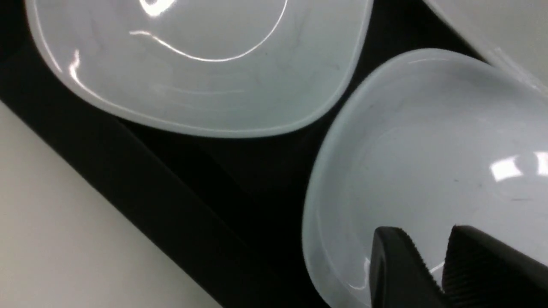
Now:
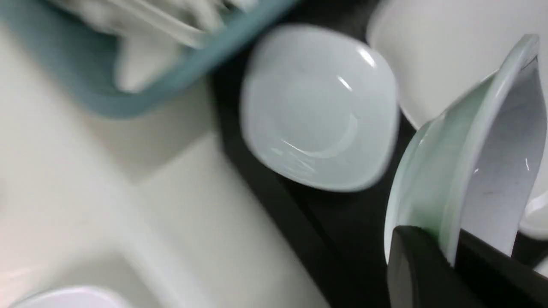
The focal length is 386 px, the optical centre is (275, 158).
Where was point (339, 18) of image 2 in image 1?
out of view
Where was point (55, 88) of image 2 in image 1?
out of view
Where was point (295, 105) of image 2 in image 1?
out of view
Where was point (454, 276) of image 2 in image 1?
on the gripper
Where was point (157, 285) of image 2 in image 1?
out of view
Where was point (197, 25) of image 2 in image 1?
out of view
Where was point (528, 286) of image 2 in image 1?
on the gripper
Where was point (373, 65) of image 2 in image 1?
out of view
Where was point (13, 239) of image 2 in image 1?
out of view
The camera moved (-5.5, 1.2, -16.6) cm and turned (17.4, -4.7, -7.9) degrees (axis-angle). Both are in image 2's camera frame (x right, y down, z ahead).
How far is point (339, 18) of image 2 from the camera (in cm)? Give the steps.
In image 1: out of view, so can't triangulate
Estimated depth ≈ 34.7 cm
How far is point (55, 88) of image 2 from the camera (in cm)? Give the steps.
In image 1: out of view, so can't triangulate
Estimated depth ≈ 32.1 cm
